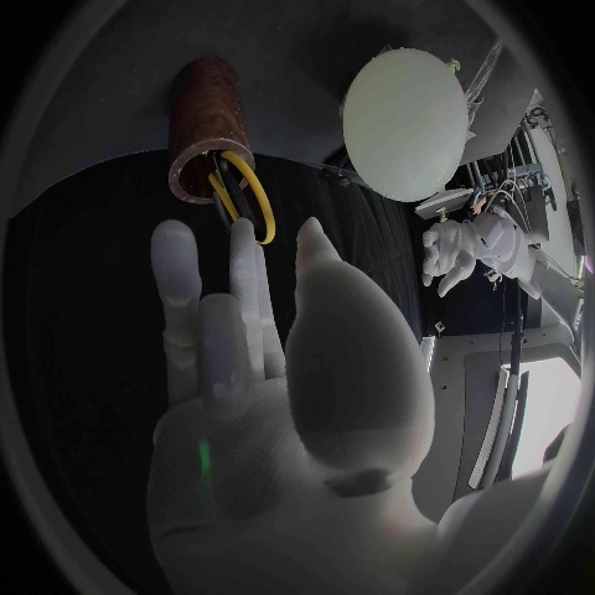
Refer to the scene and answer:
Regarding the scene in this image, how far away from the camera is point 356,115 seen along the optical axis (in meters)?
0.13

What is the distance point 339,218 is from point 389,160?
795 mm

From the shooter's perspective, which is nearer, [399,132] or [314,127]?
[399,132]

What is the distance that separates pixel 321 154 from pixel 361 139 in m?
0.20

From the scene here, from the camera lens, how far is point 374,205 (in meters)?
1.26

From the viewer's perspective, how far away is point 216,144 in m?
0.12

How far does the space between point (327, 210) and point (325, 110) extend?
2.115ft

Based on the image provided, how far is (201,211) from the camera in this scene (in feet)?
1.45

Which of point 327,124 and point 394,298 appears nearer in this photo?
point 327,124

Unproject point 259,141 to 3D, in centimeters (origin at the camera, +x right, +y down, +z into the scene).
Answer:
(-5.6, -21.0, 23.4)

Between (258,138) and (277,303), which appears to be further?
(277,303)

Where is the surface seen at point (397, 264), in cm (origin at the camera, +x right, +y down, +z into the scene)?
(106.3, -26.0, 149.4)

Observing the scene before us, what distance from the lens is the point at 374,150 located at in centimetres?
13.9

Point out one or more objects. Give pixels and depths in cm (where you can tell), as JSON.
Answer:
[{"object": "white balloon", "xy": [402, 124]}, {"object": "yellow-handled scissors", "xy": [247, 200]}, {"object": "brown cup", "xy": [203, 124], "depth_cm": 11.4}]

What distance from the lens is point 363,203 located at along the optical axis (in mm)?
1107

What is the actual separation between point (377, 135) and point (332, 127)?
0.520ft

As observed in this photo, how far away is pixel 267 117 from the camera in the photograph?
7.52 inches

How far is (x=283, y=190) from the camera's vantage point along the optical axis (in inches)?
24.88
